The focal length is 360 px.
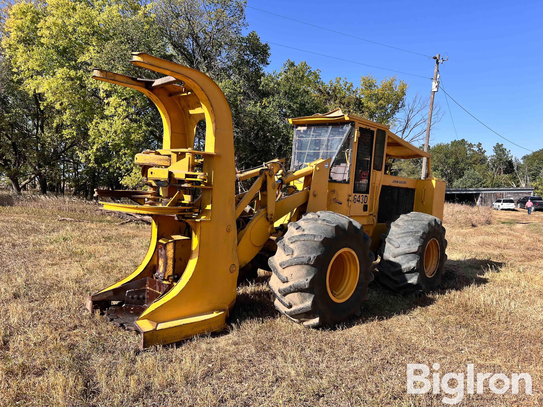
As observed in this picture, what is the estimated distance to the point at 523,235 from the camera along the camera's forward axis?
48.4 feet

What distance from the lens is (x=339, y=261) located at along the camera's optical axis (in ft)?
16.1

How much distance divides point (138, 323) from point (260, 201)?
2.15m

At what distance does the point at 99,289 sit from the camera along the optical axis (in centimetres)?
563

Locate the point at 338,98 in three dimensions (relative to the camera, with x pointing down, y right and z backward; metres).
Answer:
(-8.05, 5.14, -27.22)

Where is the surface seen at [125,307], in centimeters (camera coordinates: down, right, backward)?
(129, -182, -444)

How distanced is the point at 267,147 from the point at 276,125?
115 cm

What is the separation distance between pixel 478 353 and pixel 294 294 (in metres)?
2.10

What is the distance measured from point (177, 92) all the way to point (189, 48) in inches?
558

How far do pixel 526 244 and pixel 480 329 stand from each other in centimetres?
930

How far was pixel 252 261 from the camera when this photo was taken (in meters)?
5.87

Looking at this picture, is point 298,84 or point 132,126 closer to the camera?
point 132,126

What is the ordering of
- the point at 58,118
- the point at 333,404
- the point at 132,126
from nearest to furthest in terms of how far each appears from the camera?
the point at 333,404
the point at 132,126
the point at 58,118

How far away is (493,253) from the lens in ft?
32.6

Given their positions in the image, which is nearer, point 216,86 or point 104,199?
point 216,86

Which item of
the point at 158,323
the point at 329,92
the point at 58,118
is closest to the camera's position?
the point at 158,323

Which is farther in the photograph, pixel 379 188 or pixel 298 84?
pixel 298 84

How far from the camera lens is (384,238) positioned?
580 cm

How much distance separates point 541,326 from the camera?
4660 millimetres

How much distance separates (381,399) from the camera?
3.04 m

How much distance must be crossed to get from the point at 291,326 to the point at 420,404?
66.7 inches

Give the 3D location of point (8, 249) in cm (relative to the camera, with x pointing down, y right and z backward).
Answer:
(99, -570, -773)

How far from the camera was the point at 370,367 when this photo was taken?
3514 mm
